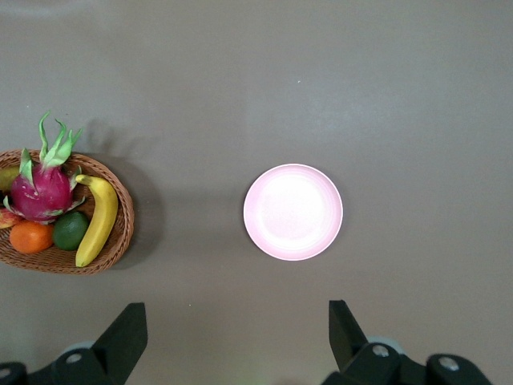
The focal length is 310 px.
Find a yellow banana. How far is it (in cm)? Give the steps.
Position in the image: (104, 192)
Edge pixels: (96, 177), (96, 256)
Size in the image = 256 - 177 = 79 px
True size ~ 16.1 cm
Depth = focal length * true size / size in the image = 310 * 16.1 / 79 = 63.2 cm
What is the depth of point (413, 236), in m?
0.630
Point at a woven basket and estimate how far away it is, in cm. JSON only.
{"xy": [52, 260], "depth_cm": 63.5}
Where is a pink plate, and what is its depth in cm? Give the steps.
Position in the image: (292, 204)
Edge pixels: (258, 178), (327, 246)
Size in the image = sqrt((327 - 258)**2 + (246 - 178)**2) = 97 px
True size ~ 19.5 cm
Depth = focal length * true size / size in the image = 310 * 19.5 / 97 = 62.3 cm
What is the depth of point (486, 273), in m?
0.632
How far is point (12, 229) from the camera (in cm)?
59.9
